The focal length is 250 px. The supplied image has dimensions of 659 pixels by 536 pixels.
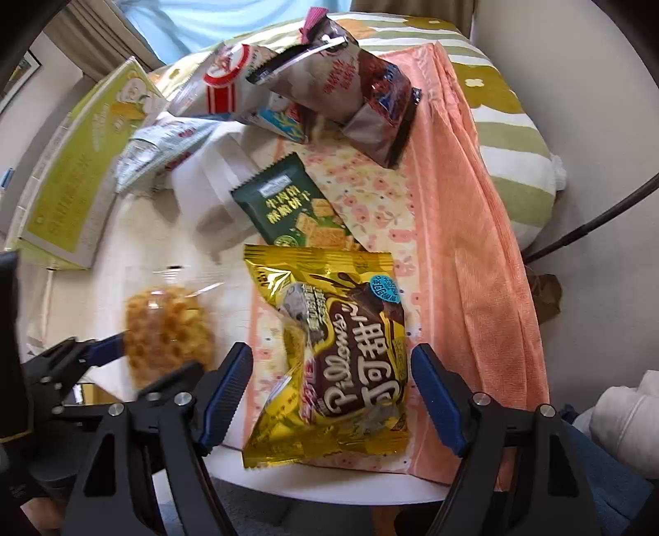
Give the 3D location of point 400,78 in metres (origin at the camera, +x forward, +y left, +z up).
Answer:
(0.130, -0.051, 0.143)

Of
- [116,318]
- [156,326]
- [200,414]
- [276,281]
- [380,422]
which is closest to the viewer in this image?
[200,414]

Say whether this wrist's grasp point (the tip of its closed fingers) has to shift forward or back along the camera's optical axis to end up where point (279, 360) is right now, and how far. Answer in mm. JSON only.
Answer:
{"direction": "forward", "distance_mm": 35}

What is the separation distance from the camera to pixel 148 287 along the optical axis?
198 mm

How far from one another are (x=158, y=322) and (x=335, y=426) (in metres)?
0.142

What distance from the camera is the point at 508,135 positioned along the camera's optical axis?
0.985ft

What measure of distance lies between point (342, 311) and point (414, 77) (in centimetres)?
22.8

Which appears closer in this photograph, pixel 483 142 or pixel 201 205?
pixel 201 205

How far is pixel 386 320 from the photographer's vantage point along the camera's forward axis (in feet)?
0.391

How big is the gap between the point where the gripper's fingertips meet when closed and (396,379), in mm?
38

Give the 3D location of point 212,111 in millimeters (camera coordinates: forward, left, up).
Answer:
(133, 81, 119)

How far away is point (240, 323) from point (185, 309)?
4.3cm

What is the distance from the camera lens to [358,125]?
14.0cm

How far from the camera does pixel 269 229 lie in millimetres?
171

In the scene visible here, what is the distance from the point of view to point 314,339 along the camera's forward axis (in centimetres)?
10.7

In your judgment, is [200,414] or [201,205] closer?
[200,414]

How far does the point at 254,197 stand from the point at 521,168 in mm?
405

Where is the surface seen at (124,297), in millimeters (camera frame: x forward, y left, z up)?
(203, 216, -17)

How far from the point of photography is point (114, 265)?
0.706ft

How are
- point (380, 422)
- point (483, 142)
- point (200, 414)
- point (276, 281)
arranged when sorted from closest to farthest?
point (200, 414) < point (380, 422) < point (276, 281) < point (483, 142)

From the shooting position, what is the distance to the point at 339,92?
0.121 meters

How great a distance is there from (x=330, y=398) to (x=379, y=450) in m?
0.050

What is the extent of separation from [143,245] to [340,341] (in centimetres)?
23.2

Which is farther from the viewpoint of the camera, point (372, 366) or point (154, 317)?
point (154, 317)

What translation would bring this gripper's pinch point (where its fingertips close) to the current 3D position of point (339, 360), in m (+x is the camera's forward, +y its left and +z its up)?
(-0.025, -0.004, 0.003)

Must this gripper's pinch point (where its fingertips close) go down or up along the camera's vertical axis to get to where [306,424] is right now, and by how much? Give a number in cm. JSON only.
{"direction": "down", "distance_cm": 2.3}

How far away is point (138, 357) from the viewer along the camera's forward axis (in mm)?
145
